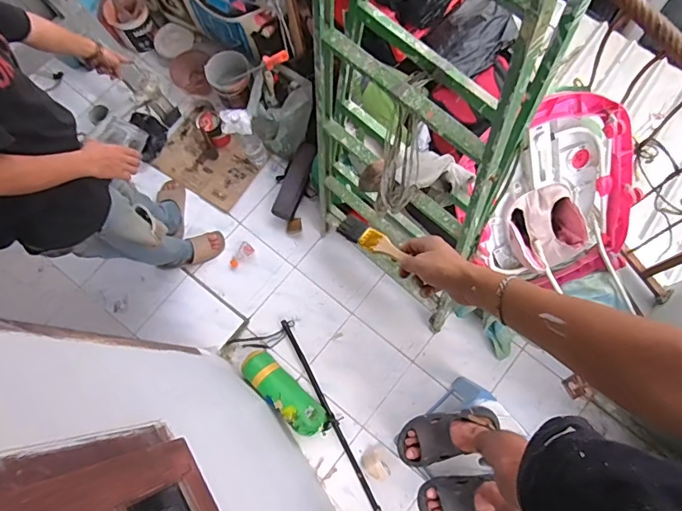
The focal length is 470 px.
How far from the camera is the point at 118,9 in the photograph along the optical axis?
198.9 cm

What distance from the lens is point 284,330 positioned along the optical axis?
5.915ft

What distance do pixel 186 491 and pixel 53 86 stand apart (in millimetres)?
1879

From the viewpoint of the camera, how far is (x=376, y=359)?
1.75 m

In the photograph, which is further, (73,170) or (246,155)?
(246,155)

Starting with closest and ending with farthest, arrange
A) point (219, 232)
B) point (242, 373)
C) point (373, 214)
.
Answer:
point (373, 214) < point (242, 373) < point (219, 232)

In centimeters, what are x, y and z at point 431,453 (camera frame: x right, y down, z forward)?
(23.6, 51.0, 118.8)

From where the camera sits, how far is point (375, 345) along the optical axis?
5.782 feet

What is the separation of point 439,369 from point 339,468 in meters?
0.50

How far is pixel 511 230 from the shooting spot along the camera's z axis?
144.7 centimetres

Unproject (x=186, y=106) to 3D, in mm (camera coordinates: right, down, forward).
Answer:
(-628, -614, 2031)

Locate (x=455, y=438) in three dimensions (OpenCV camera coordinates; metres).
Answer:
(0.297, 0.472, 1.182)

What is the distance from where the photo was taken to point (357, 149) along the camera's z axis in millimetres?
1143

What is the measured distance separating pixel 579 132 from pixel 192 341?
1.48 meters

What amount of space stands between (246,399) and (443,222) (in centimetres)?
88.9

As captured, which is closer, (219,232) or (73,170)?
(73,170)

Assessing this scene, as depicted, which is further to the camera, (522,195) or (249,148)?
(249,148)

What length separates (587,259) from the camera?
1.52 metres

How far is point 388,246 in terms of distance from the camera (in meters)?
0.64

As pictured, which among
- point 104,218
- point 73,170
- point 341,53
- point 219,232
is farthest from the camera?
point 219,232

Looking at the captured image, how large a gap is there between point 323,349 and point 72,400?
0.96m

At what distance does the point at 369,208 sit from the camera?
138.9 cm

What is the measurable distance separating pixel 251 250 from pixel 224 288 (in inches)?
7.15
